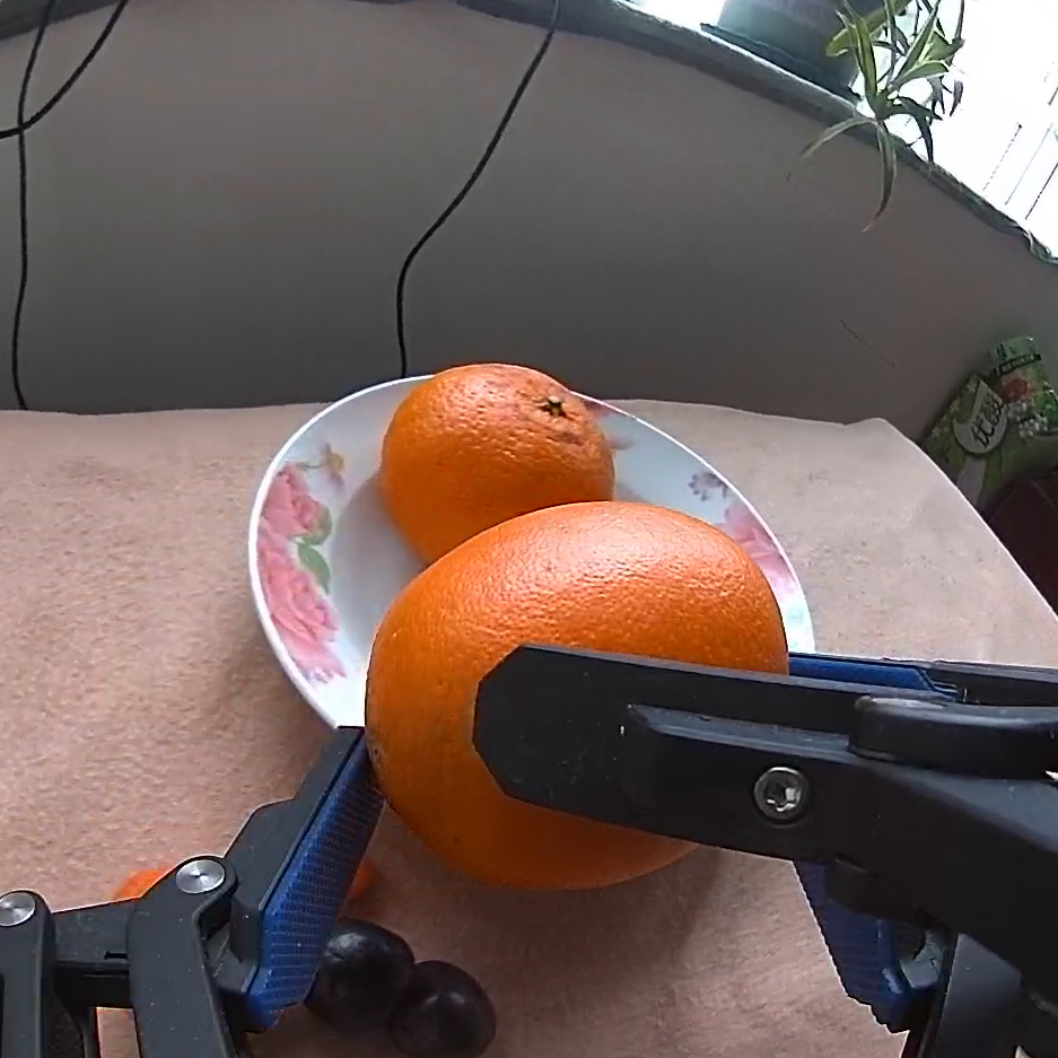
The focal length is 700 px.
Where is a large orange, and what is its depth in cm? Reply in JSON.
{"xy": [487, 443], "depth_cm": 18.8}
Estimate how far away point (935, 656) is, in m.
0.29
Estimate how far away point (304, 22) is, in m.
0.24
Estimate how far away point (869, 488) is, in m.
0.38
